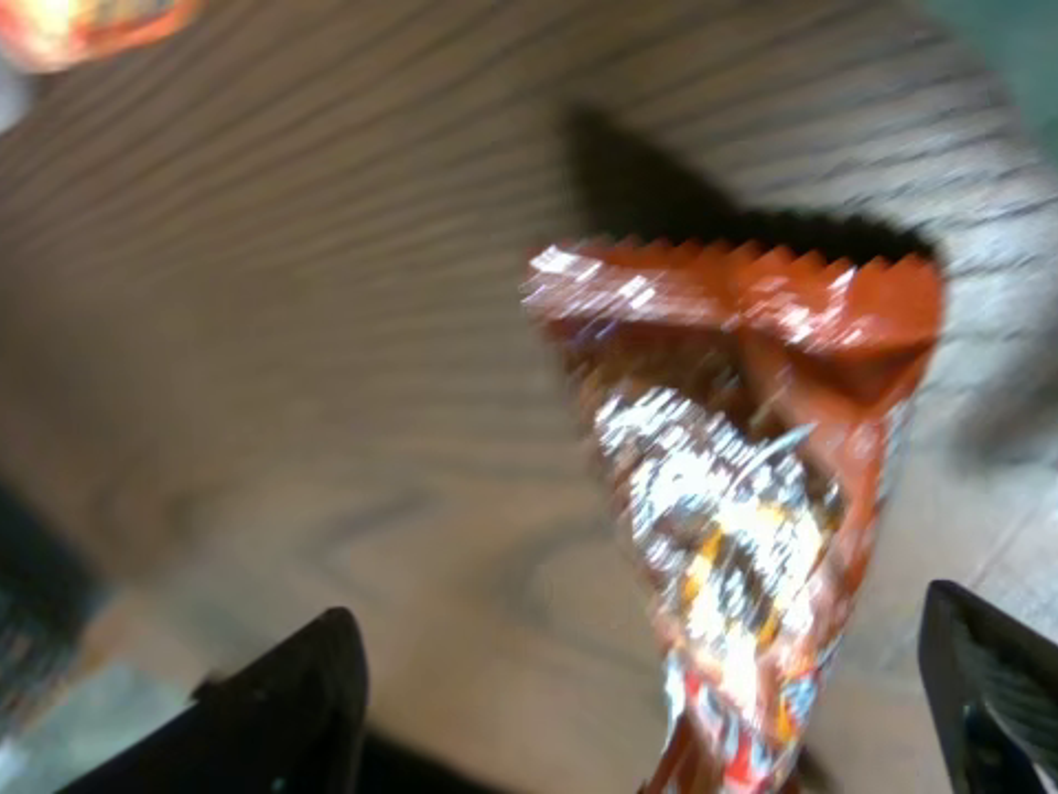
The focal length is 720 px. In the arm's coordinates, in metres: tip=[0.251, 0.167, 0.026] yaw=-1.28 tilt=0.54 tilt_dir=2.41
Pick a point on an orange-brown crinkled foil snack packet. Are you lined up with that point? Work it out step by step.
Orange-brown crinkled foil snack packet: pixel (748, 351)
Where the gripper would land: (681, 557)
Offset right in the image ≈ 0.003 m
Offset up in the image ≈ 0.032 m
Image right, in the arm's axes = (cos(yaw), sin(yaw)) = (cos(-1.28), sin(-1.28)) = (0.287, -0.958)
Image up, in the arm's axes = (-sin(yaw), cos(yaw)) = (0.958, 0.287)
Move = offset right * image right + offset up * image up = 0.003 * (0.287, -0.958) + 0.032 * (0.958, 0.287) = (0.032, 0.006) m
New position = tip + move = (0.251, 0.167) + (0.032, 0.006) = (0.283, 0.173) m
Length of the move = sqrt(0.032^2 + 0.006^2) = 0.033 m
Lined up (within 0.02 m)? 0.033 >= 0.02, so no
